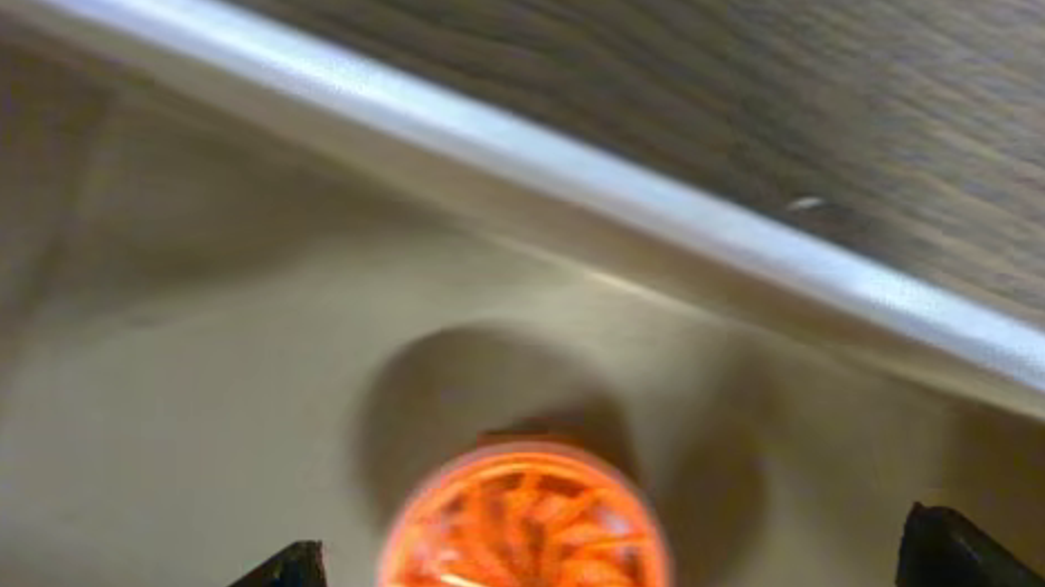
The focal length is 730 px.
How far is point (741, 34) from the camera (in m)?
0.154
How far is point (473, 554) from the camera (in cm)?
13.4
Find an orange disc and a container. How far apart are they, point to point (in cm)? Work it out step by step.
Orange disc: at (522, 579), depth: about 13.4 cm
Container: at (117, 408), depth: about 15.0 cm
Difference across the image: about 9.0 cm
Depth difference = 15.0 - 13.4 = 1.6 cm
Straight-line distance = sqrt(difference across the image^2 + depth difference^2) = sqrt(9.0^2 + 1.6^2) = 9.1 cm
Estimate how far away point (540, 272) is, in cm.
15.3
